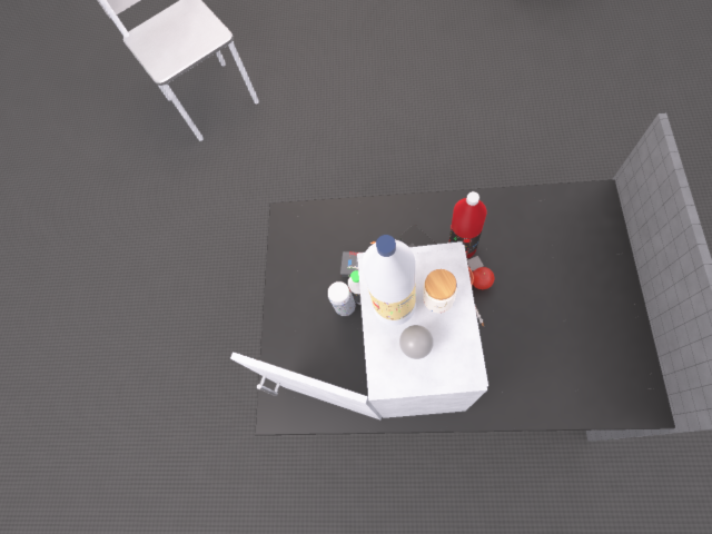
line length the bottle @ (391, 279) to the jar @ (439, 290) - 18 centimeters.
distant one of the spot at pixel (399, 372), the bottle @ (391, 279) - The spot at pixel (399, 372).
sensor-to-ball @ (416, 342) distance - 91 centimeters.
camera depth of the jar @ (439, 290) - 90 centimeters.
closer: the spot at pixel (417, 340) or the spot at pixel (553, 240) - The spot at pixel (417, 340).
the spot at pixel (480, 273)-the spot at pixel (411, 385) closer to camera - The spot at pixel (411, 385).
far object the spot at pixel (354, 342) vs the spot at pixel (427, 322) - The spot at pixel (354, 342).
